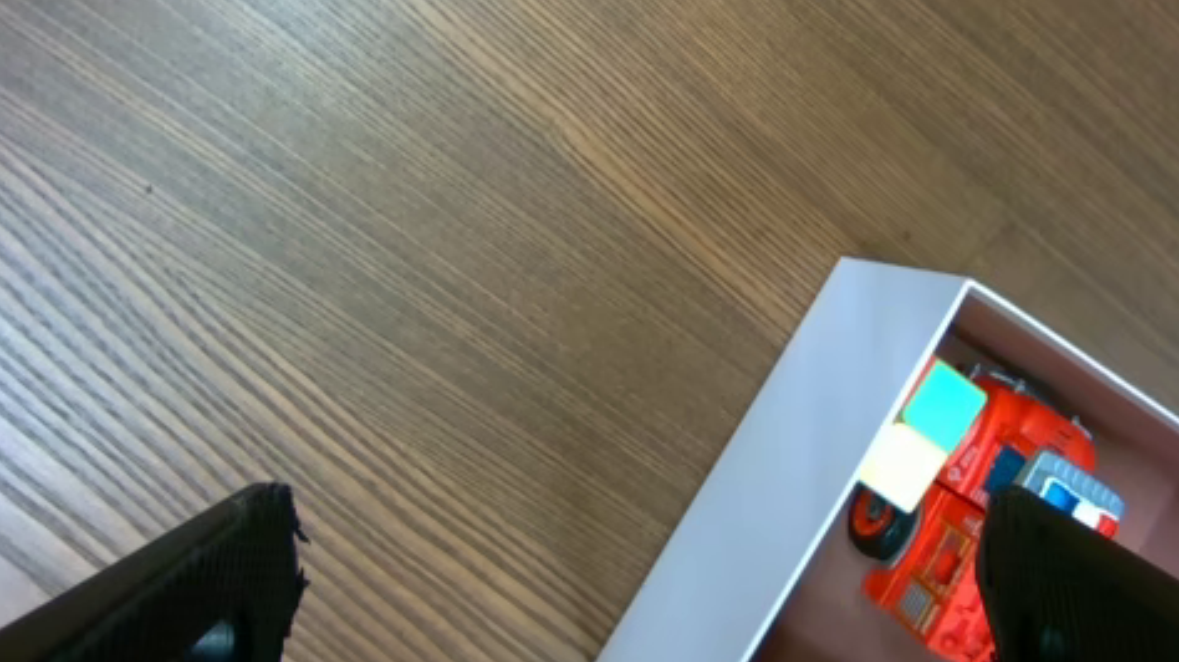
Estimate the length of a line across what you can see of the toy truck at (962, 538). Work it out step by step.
Real span ≈ 9.6 cm
Endpoints: (896, 618), (1063, 417)
Apparent span = sqrt((1063 - 896)^2 + (618 - 417)^2) = 261 px
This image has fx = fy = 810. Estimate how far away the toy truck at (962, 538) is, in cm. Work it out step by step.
Distance from the camera = focal length * real span / apparent span = 810 * 9.6 / 261 = 29.8 cm
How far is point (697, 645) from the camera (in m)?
0.249
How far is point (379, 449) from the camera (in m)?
0.294
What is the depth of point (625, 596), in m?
0.311
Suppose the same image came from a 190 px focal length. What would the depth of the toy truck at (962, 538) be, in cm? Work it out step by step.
Distance from the camera = focal length * real span / apparent span = 190 * 9.6 / 261 = 7.0 cm
